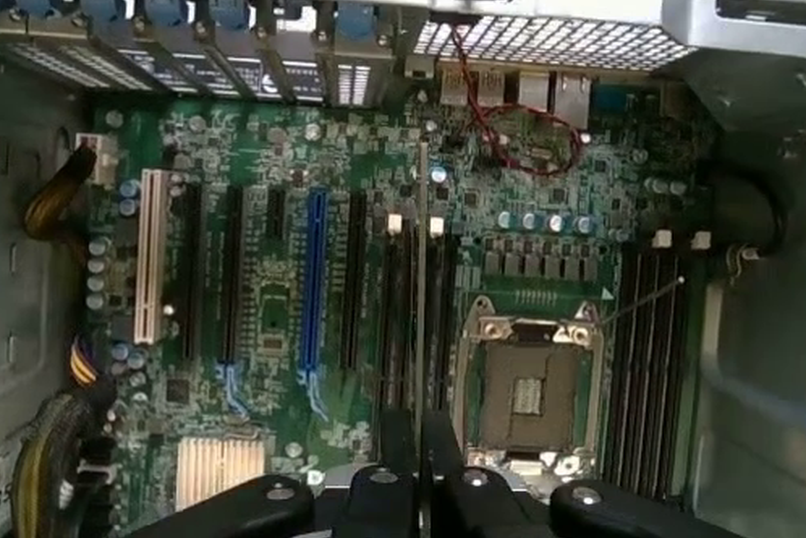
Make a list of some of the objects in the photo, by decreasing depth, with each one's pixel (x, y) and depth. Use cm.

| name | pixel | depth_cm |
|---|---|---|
| black RAM slot | [662, 367] | 33.6 |
| black RAM slot | [632, 258] | 33.2 |
| black RAM slot | [387, 383] | 32.8 |
| black RAM slot | [407, 279] | 32.8 |
| black RAM slot | [442, 260] | 32.7 |
| blue expansion slot | [309, 370] | 32.7 |
| black RAM slot | [356, 234] | 32.6 |
| beige heatsink | [207, 467] | 32.6 |
| black RAM slot | [232, 276] | 32.4 |
| green circuit board | [285, 213] | 32.3 |
| black RAM slot | [190, 284] | 32.3 |
| red wire | [479, 114] | 32.3 |
| black RAM slot | [275, 196] | 32.2 |
| white PCI slot | [154, 183] | 32.0 |
| black cable bundle | [42, 221] | 25.9 |

